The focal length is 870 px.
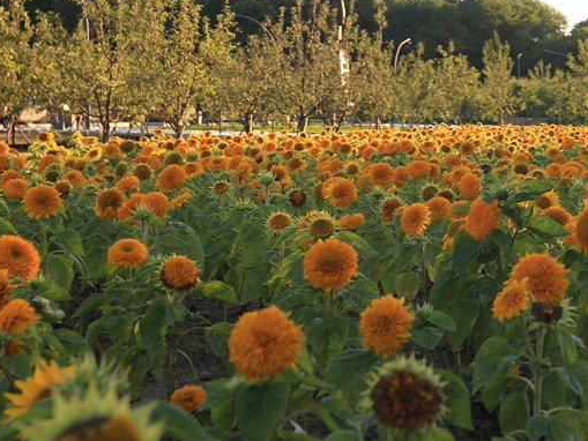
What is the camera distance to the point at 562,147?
9.71 m

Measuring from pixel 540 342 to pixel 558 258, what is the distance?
1.06 metres

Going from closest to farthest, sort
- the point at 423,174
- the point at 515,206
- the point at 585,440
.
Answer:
the point at 585,440 → the point at 515,206 → the point at 423,174

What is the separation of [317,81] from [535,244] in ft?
69.2

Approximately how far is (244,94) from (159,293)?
19.8 meters

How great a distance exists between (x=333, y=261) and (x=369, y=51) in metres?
26.3

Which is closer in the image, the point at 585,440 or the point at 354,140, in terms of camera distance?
the point at 585,440

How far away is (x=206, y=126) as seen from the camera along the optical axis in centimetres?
3385

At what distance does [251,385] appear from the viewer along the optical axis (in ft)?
7.12

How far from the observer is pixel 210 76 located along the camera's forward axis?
19.1 m

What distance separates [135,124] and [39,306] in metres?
16.5

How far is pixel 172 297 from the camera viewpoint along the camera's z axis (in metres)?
3.12

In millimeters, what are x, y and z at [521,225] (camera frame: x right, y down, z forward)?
(913, 25, 3441)

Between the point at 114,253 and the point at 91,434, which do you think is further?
the point at 114,253

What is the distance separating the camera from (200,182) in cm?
620

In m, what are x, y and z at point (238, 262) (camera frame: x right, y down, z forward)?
(-0.28, 0.22, 4.76)

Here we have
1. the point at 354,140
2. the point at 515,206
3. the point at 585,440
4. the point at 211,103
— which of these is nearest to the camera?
the point at 585,440

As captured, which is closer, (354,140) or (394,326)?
(394,326)

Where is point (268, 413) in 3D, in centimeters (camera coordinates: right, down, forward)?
(-5, 44, 208)

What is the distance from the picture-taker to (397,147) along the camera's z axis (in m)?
7.81

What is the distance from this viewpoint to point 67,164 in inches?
259

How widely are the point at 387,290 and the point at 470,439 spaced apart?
893 mm

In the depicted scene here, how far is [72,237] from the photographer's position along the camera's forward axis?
4.40 m
